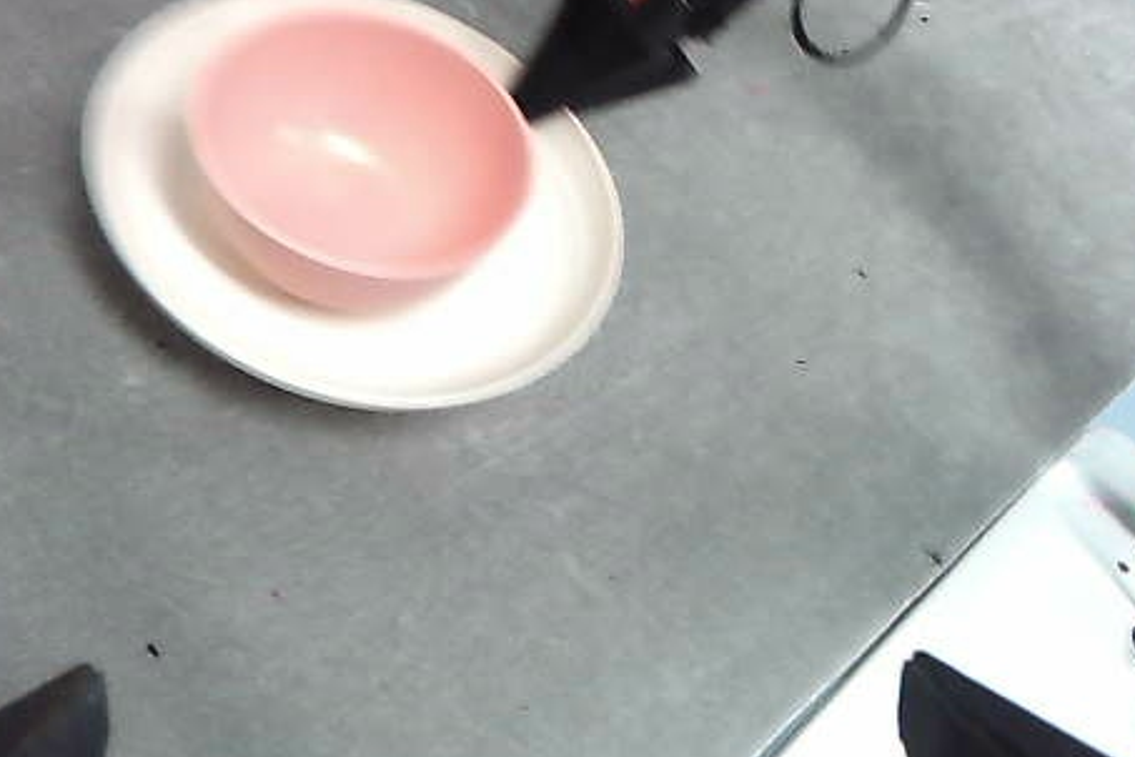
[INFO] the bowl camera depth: 49cm
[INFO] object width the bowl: 13cm
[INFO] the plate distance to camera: 46cm
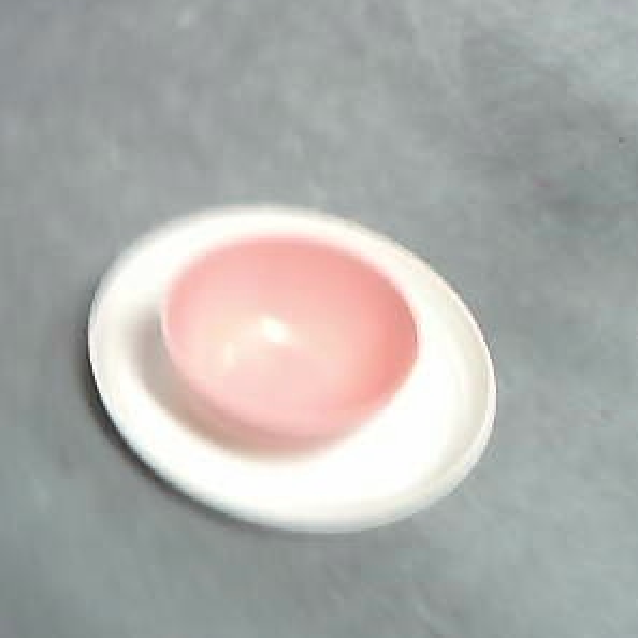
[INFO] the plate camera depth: 50cm
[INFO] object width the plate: 21cm
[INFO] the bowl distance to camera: 51cm
